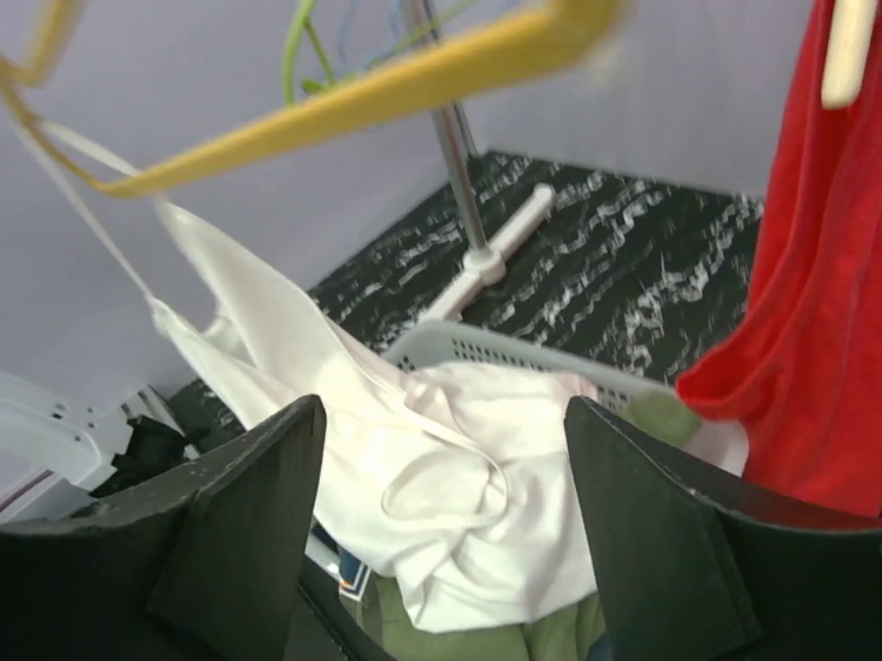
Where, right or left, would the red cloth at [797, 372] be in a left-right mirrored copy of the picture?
left
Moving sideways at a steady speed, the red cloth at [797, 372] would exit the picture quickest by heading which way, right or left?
right
